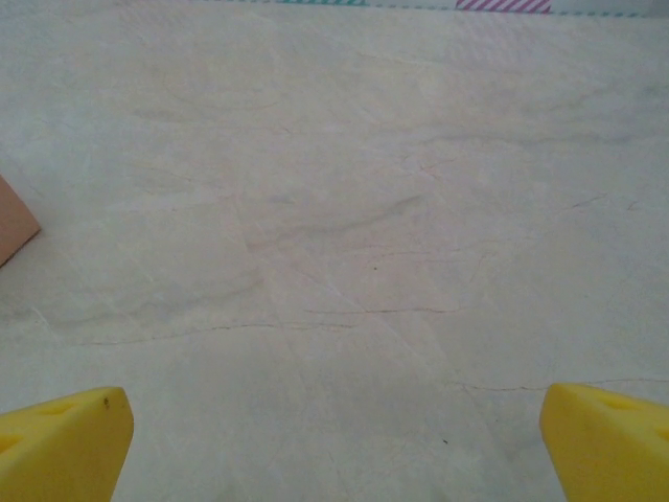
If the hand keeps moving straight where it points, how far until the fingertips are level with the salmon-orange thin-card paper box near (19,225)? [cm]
11.4 cm along the approach axis.

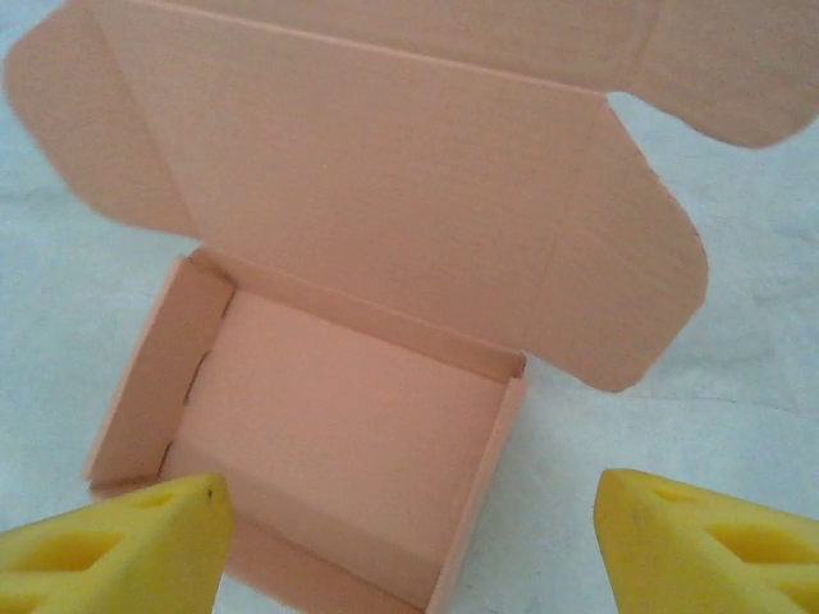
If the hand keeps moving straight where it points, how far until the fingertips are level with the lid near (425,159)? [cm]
6.2 cm along the approach axis.

